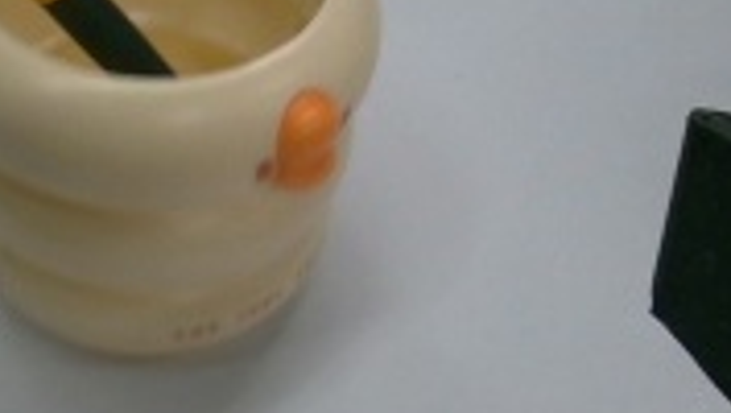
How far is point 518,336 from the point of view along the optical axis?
266 millimetres

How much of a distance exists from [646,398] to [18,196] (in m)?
0.181

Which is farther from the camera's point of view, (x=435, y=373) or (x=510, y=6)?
(x=510, y=6)

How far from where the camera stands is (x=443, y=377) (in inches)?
9.94

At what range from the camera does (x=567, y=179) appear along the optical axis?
0.307 meters

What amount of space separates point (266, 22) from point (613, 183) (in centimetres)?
13.3

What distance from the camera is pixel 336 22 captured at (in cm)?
18.6

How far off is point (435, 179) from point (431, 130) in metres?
0.021

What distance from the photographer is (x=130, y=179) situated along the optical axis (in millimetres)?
169

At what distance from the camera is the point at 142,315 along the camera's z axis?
8.38 inches

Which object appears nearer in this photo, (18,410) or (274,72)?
(274,72)

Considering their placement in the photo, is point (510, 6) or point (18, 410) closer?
point (18, 410)

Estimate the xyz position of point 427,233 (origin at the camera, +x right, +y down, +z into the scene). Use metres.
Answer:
(0.018, 0.009, 0.282)

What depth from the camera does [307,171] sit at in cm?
18.2

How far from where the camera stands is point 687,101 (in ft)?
1.121

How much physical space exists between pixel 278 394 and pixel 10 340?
0.241 ft

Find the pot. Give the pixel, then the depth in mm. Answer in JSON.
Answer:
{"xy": [146, 138], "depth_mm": 165}

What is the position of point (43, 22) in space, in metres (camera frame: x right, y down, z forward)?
(-0.071, -0.040, 0.191)
